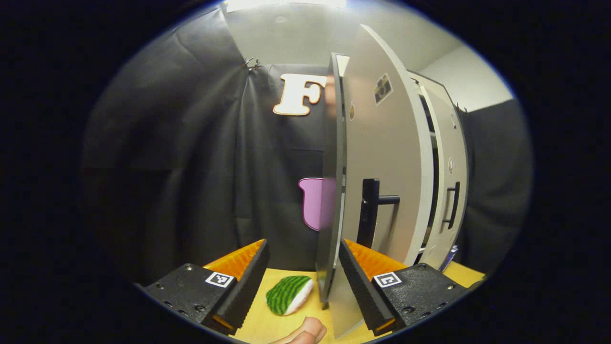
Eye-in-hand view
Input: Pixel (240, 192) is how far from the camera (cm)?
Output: About 61.3 centimeters.
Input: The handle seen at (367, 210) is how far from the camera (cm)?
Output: About 13.2 centimeters.
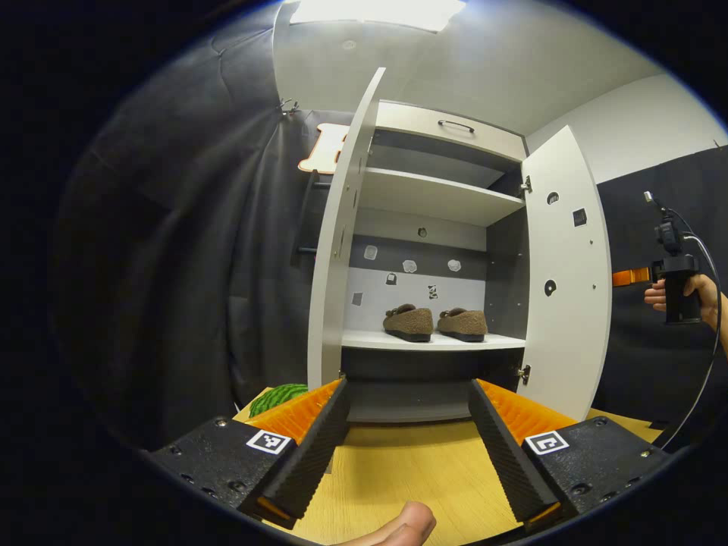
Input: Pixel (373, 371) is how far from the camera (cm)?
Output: About 69.4 centimeters.
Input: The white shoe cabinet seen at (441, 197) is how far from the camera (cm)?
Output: About 63.7 centimeters.
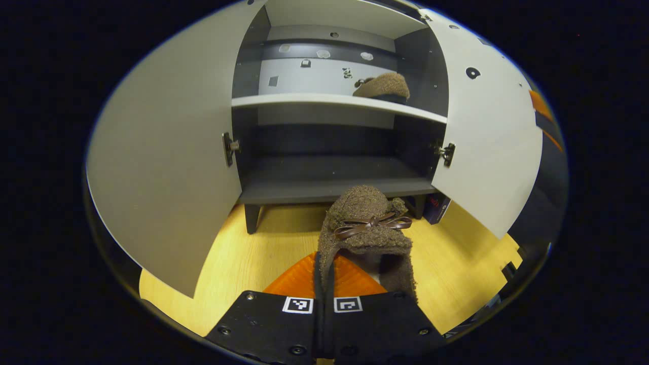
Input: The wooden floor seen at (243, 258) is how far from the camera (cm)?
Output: About 27.0 centimeters.
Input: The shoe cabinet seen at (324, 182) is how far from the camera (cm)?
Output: About 34.2 centimeters.
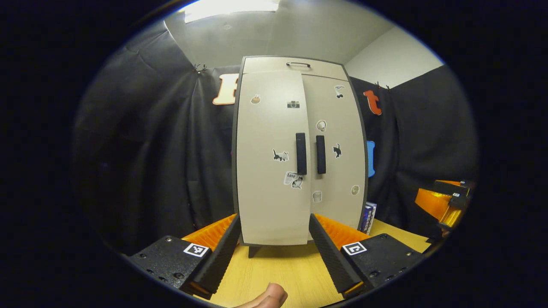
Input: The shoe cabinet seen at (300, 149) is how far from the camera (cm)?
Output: About 39.0 centimeters.
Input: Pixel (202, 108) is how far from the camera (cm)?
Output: About 78.0 centimeters.
